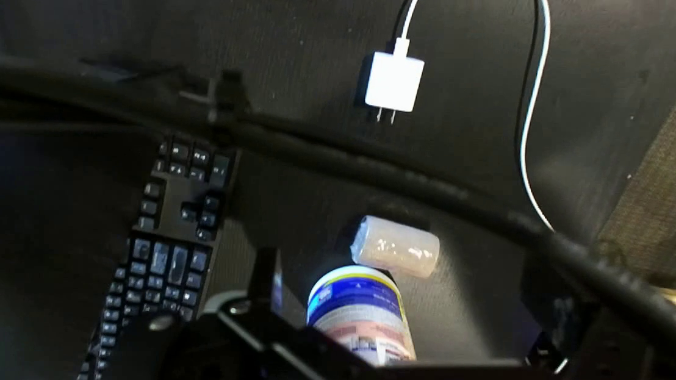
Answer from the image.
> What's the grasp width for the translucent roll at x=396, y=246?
Around 4.8 centimetres, I'd say.
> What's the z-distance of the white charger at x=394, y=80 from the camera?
Roughly 39.2 centimetres from the viewpoint.
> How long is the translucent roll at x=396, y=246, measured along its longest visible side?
8.4 centimetres end to end.
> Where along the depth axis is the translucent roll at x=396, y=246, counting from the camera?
It's 43.6 centimetres away.
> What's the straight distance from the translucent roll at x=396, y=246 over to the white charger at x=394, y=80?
Somewhere around 15.4 centimetres.
